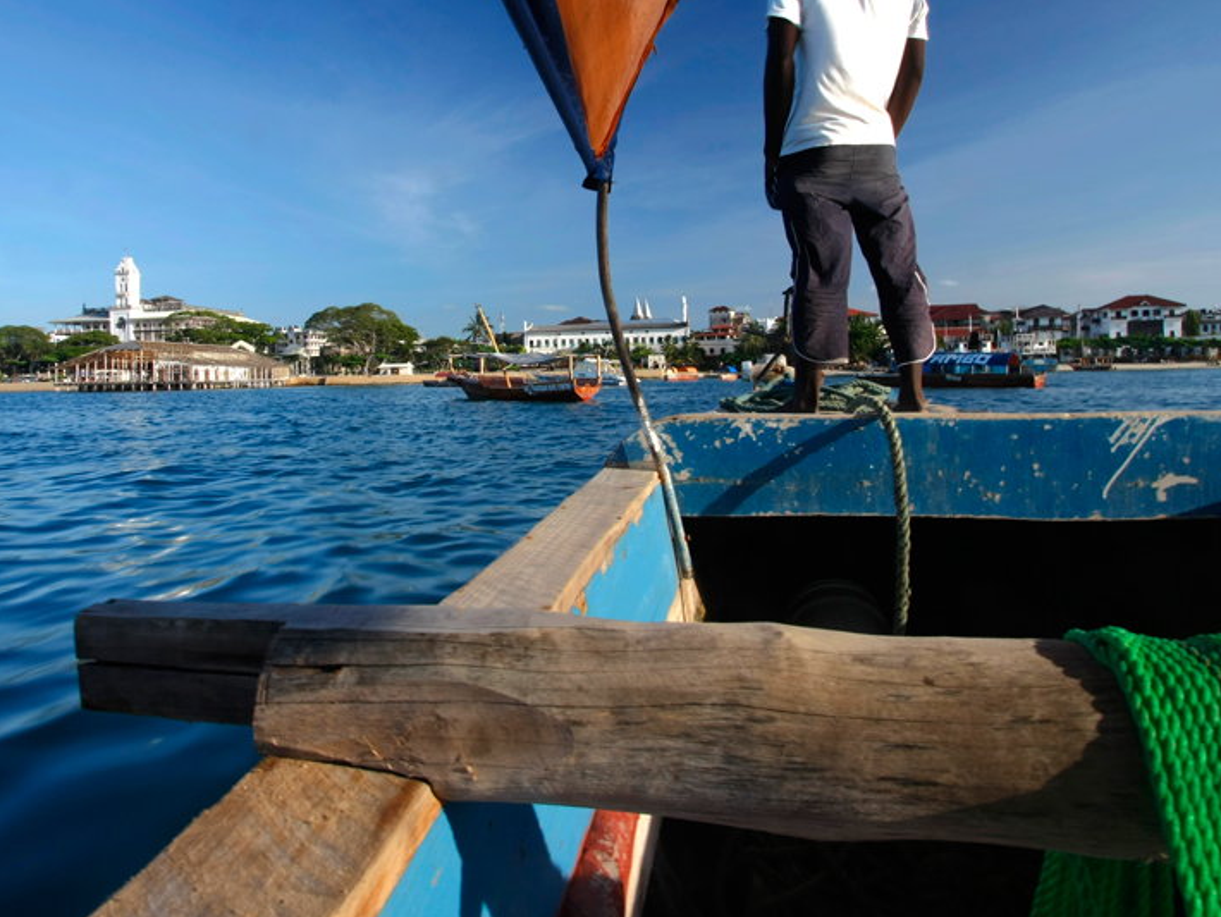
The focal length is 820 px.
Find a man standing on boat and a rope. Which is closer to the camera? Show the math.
Man standing on boat: pixel (841, 141), depth ~ 269.5 cm
Rope: pixel (645, 425), depth ~ 234.4 cm
Compare the depths: 234.4 < 269.5
Closer: rope
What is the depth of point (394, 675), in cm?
115.4
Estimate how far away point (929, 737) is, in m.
1.04
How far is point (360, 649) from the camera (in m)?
1.17
